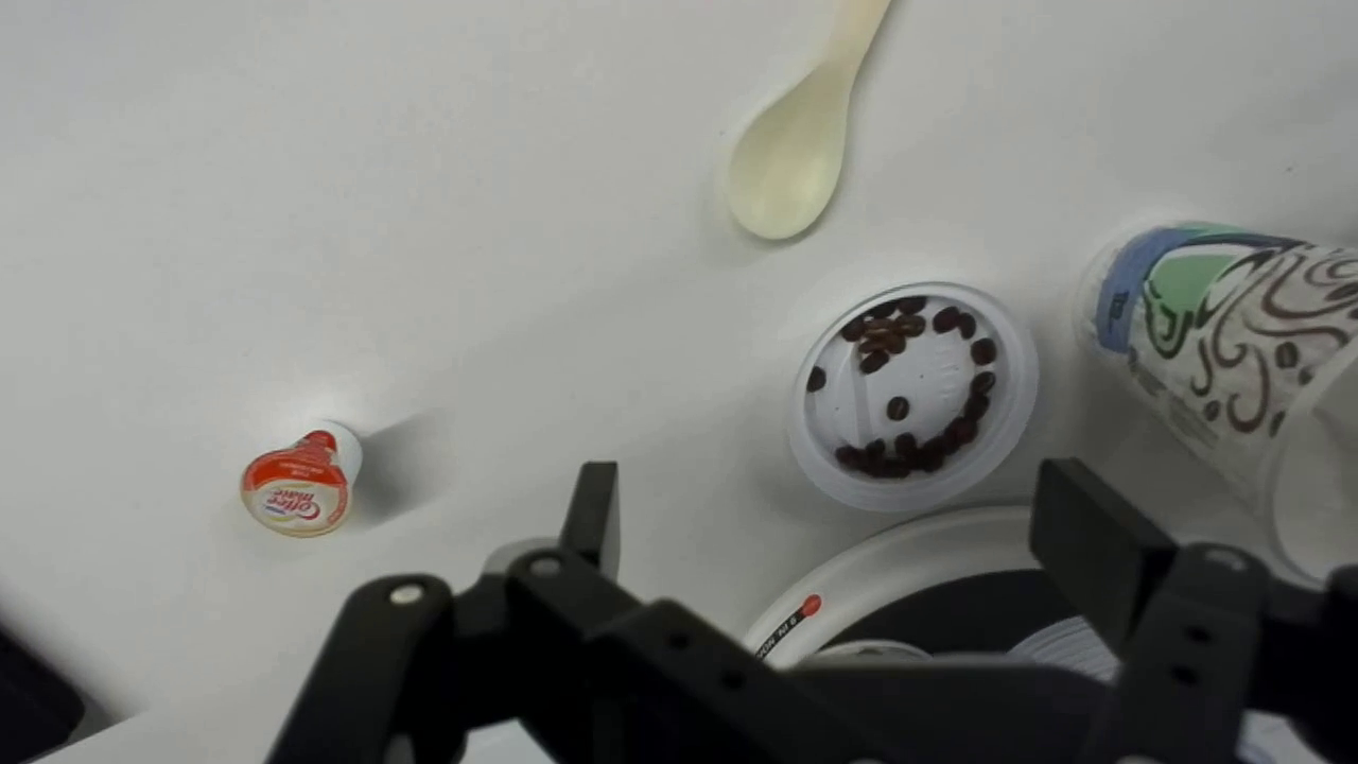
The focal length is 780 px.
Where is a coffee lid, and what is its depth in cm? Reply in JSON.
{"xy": [936, 379], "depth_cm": 29.2}
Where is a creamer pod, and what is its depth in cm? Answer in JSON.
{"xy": [301, 483], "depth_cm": 25.3}
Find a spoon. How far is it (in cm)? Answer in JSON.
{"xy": [791, 159], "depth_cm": 24.6}
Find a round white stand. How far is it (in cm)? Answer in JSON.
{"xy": [901, 553], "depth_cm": 30.8}
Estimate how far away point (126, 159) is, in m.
0.233
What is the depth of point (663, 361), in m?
0.280
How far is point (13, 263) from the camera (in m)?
0.243
